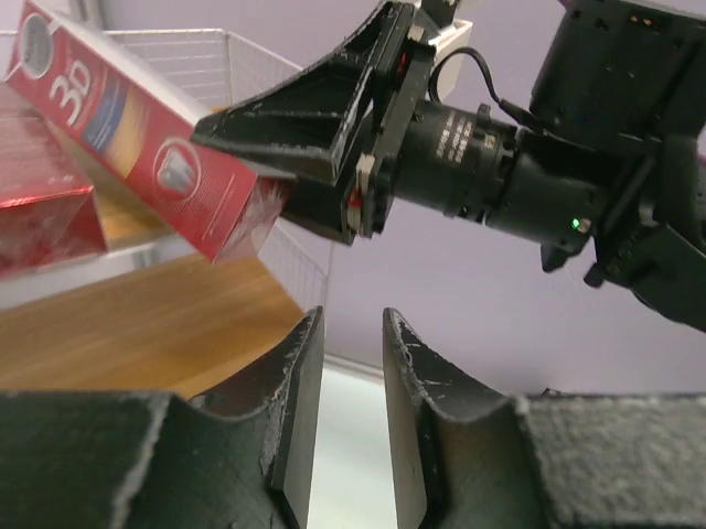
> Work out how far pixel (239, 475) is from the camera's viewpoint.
2.2in
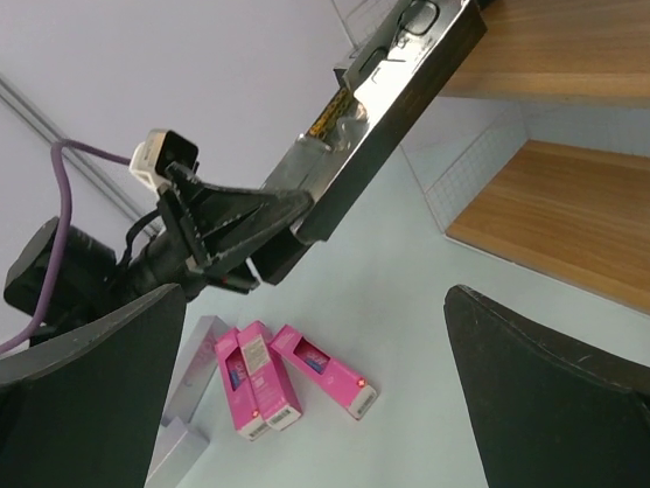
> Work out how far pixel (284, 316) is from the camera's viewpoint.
26.3in
